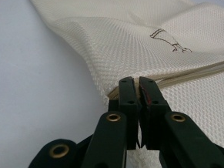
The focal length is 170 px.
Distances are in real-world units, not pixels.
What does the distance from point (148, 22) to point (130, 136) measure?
11.82 inches

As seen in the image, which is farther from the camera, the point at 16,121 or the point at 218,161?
the point at 16,121

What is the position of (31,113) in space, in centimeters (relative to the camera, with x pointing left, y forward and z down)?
(9.2, 19.7, 3.4)

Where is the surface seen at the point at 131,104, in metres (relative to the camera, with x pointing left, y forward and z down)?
(-0.010, 0.079, 0.010)

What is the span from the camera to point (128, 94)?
3.50 inches

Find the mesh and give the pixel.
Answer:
(188,47)

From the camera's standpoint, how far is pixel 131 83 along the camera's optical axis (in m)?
0.103

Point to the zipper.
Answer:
(218,64)

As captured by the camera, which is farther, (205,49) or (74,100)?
(205,49)

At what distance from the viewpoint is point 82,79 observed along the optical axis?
9.33 inches

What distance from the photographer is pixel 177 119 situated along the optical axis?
73 mm

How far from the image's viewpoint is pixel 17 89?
0.694 ft

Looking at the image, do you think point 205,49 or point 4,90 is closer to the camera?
point 4,90

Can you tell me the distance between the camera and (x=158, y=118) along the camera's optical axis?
78 mm

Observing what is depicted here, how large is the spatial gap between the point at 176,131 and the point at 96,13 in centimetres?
30.8

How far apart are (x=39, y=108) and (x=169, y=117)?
0.172 metres

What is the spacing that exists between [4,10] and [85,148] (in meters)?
0.321

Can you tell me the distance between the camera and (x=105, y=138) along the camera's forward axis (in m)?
0.061

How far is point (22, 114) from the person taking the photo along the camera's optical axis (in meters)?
0.195
